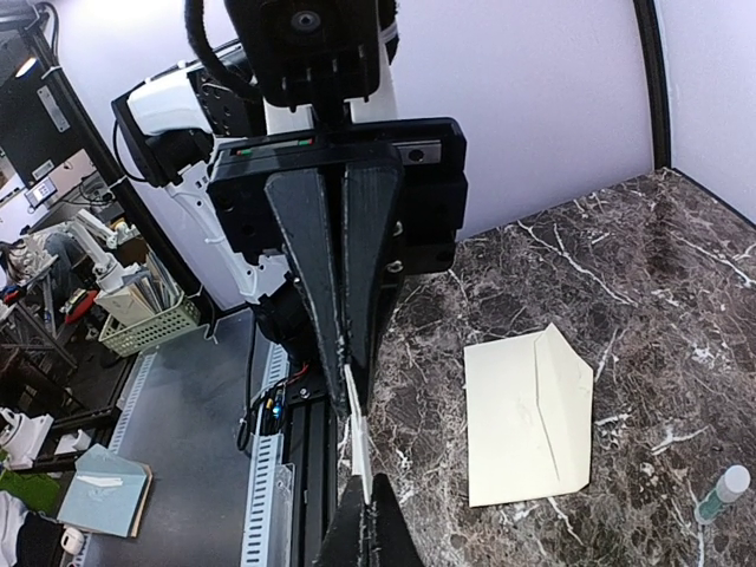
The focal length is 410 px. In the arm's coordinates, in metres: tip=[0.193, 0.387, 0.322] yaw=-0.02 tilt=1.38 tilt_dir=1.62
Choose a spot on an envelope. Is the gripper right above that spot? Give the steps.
Envelope: at (528, 383)
Where the gripper would land: below the image
Offset right in the image ≈ 0.084 m
Offset up in the image ≈ 0.238 m
Image right, in the arm's axes = (cos(yaw), sin(yaw)) = (cos(-0.02), sin(-0.02)) = (1.000, -0.020)
Image up, in the arm's axes = (-sin(yaw), cos(yaw)) = (0.020, 1.000)
Move = offset right * image right + offset up * image up = 0.084 * (1.000, -0.020) + 0.238 * (0.020, 1.000) = (0.089, 0.236) m
Goal = tip + move = (0.193, 0.387) + (0.089, 0.236) = (0.282, 0.623) m
Length of the move = sqrt(0.089^2 + 0.236^2) = 0.252 m
Lined up (within 0.02 m)? 0.252 >= 0.02, so no
